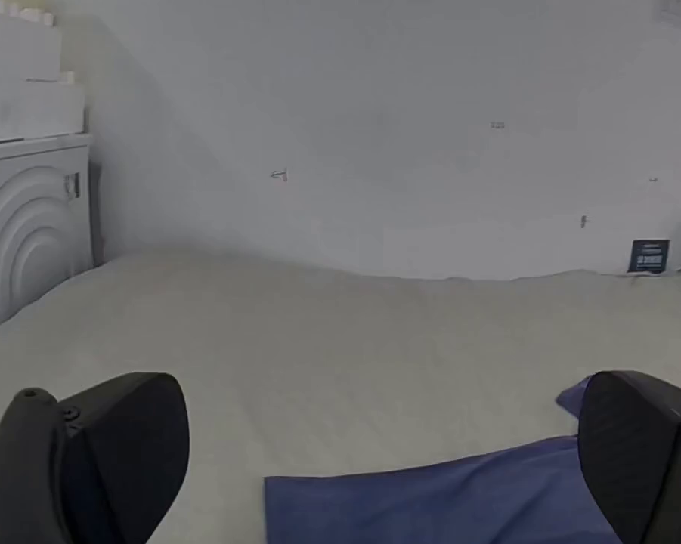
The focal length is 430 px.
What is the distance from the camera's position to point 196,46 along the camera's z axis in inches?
42.98

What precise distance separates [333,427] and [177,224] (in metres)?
0.889

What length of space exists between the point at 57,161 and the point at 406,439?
44.12 inches

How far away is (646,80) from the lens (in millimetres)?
1058

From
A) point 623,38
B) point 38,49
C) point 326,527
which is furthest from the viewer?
point 623,38

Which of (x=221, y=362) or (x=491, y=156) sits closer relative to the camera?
(x=221, y=362)

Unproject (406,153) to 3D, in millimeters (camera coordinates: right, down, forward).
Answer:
(187, -338, 1178)

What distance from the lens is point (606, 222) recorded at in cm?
122.8

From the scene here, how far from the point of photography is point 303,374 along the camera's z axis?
783 mm

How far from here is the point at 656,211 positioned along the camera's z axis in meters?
1.207

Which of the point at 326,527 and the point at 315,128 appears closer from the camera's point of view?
the point at 326,527

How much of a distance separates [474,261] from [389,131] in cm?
47.6

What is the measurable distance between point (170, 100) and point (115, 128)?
22.0cm

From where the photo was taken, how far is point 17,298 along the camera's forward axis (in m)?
0.918

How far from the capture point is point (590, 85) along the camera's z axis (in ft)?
3.542

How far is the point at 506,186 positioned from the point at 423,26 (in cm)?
53.8

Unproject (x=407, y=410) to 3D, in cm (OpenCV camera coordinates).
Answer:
(10.6, 23.4, 69.3)

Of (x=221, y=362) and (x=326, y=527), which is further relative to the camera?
(x=221, y=362)

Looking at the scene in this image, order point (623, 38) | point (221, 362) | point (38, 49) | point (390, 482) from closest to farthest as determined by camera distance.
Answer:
point (390, 482), point (221, 362), point (38, 49), point (623, 38)

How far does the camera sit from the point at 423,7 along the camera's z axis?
102.8 cm

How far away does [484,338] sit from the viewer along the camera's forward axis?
0.917m

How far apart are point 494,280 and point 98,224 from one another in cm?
129.0

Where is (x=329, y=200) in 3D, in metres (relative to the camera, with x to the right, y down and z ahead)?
(-0.032, -0.206, 1.234)
